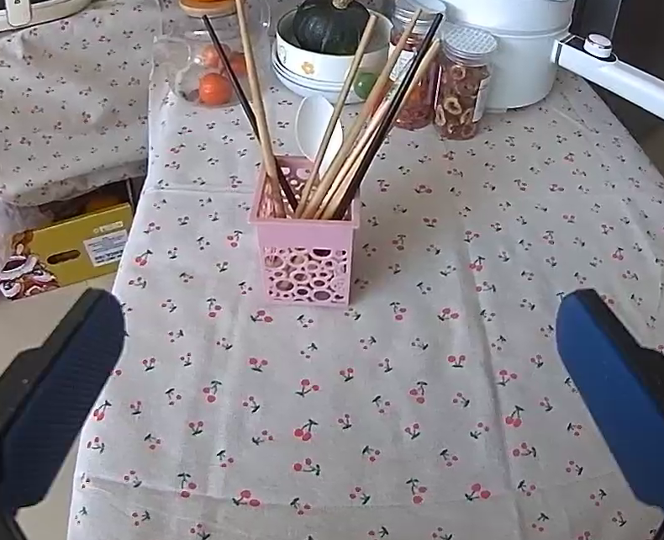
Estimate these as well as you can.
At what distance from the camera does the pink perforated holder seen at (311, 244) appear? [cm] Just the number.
37.1

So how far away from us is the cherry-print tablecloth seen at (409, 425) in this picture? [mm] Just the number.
359

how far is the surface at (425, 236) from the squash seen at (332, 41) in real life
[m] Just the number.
0.265

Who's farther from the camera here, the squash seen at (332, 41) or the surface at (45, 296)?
surface at (45, 296)

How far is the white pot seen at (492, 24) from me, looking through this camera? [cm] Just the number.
50.3

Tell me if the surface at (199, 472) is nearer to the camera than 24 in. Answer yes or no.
Yes

